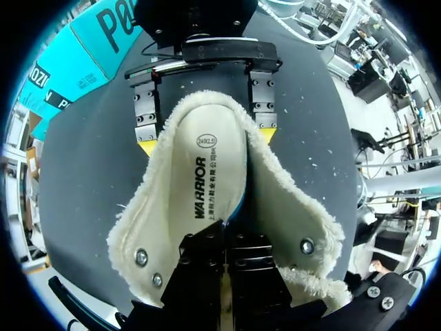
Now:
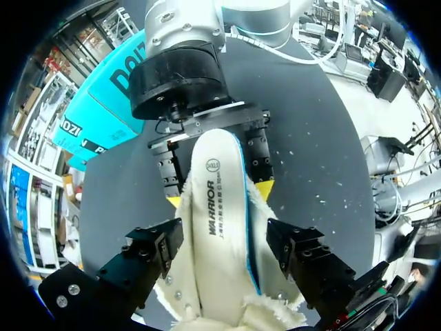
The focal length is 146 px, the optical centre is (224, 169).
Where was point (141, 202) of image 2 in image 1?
[106, 157]
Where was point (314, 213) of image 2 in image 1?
[307, 175]
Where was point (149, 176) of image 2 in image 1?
[119, 124]
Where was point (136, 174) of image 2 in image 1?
[103, 124]
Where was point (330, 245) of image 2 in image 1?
hidden
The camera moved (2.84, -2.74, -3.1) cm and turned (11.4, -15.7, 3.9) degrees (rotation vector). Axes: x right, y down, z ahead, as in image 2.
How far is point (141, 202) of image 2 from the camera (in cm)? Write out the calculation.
Same point in image 1: (106, 157)
Lens distortion: too large to triangulate
Depth ≈ 20.0 cm
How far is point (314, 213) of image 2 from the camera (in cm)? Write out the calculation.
Same point in image 1: (307, 175)
Lens distortion: too large to triangulate
Depth ≈ 15.1 cm
